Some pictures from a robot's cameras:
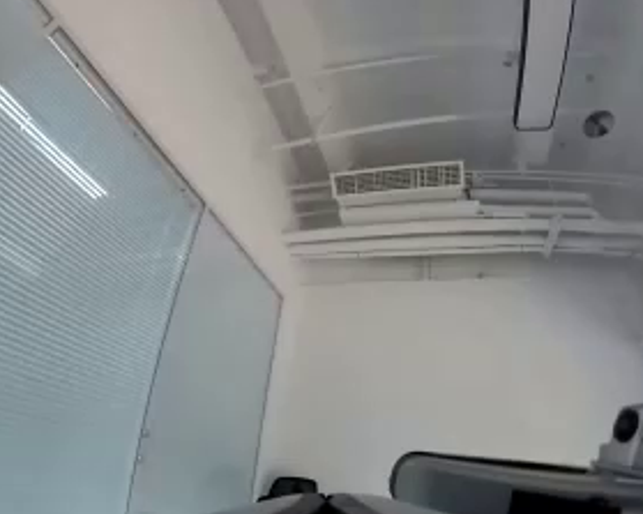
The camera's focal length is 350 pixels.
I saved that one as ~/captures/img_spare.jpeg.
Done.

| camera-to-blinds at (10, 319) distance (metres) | 0.90 |
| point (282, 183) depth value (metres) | 3.14 |
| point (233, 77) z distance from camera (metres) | 2.40 |
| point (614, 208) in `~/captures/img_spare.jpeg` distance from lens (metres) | 2.69 |
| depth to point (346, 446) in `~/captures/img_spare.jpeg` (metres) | 2.42 |
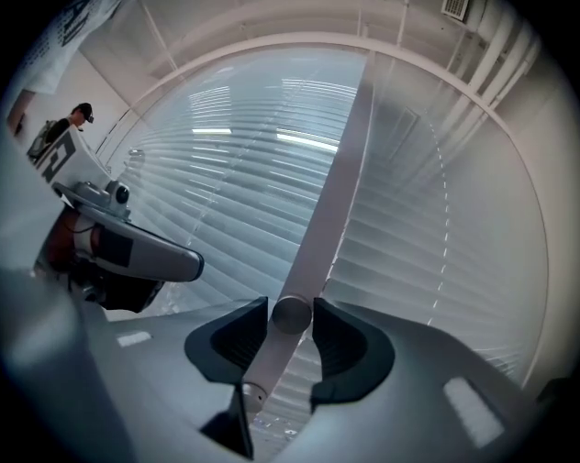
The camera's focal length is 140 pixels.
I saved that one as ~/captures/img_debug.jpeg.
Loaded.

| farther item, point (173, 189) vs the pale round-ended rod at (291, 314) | point (173, 189) |
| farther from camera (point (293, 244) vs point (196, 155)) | point (196, 155) |
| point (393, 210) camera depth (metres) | 0.17 |
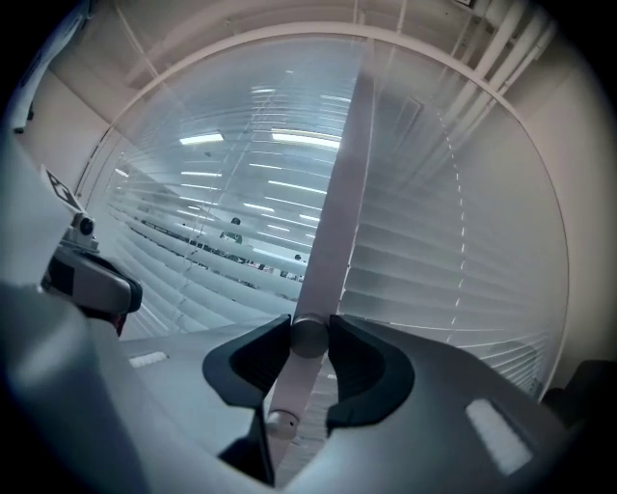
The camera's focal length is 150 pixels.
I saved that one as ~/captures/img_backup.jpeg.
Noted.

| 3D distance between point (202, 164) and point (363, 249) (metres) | 0.31 |
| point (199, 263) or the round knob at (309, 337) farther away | point (199, 263) |
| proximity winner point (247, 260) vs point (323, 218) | point (323, 218) |
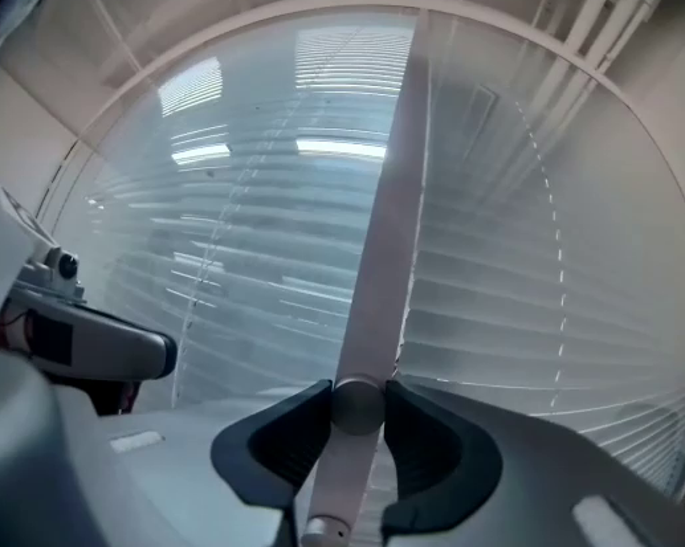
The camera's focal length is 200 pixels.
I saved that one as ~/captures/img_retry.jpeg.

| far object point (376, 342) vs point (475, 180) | point (475, 180) |
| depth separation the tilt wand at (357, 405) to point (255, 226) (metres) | 0.10 |
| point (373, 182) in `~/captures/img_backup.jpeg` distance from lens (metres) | 0.17 |
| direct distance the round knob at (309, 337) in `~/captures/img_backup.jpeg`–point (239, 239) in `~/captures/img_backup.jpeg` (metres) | 0.14 |
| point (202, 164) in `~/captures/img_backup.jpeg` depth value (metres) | 0.22 |
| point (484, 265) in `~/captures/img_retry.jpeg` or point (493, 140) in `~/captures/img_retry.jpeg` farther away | point (493, 140) in `~/captures/img_retry.jpeg` |
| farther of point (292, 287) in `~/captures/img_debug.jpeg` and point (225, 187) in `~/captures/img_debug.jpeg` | point (225, 187) in `~/captures/img_debug.jpeg` |
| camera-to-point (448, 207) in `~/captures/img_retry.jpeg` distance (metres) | 0.17 |
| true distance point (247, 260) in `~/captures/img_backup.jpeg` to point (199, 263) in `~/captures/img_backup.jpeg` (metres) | 0.07 |
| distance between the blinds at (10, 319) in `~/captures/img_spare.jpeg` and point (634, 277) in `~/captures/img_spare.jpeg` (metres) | 4.38 |
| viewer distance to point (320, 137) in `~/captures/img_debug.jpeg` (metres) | 0.21 |
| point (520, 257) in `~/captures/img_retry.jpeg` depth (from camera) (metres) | 0.15 |
